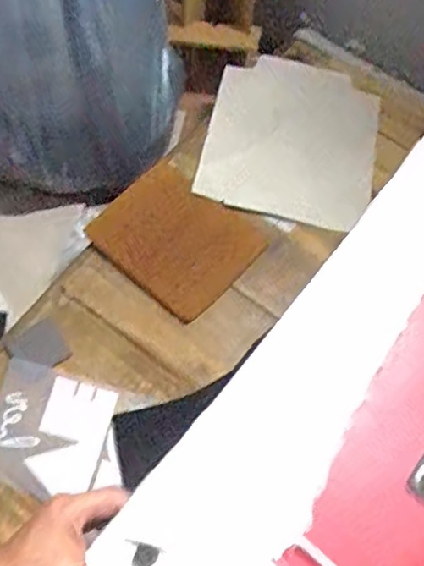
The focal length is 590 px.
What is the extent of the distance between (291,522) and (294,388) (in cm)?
9.1

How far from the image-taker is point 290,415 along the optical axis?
0.412 metres

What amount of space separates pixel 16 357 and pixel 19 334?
0.033 m

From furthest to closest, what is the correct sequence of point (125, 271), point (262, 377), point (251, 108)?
point (251, 108) → point (125, 271) → point (262, 377)

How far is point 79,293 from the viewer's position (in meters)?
0.683

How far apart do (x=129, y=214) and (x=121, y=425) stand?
25.5 centimetres

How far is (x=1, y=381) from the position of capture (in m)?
0.644

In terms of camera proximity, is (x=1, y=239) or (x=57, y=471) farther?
(x=1, y=239)

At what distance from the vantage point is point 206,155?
768mm

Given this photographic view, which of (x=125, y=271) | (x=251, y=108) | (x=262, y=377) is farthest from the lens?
(x=251, y=108)

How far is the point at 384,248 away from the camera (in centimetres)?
48.5

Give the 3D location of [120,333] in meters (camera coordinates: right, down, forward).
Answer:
(-0.104, 0.058, 0.662)

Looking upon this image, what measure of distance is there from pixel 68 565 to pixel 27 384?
0.251 metres

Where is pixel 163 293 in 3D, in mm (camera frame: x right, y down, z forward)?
(-56, 13, 684)

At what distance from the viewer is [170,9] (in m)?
0.823

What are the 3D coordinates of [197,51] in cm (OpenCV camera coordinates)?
(-2.2, -34.0, 87.7)

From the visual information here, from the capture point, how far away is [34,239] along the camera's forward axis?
86.5 centimetres

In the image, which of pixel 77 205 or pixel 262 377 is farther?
pixel 77 205

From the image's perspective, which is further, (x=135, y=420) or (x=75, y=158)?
(x=75, y=158)

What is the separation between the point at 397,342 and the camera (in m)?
0.446

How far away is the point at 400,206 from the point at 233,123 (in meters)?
0.345

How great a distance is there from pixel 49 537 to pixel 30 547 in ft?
0.049

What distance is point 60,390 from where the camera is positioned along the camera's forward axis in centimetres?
64.1
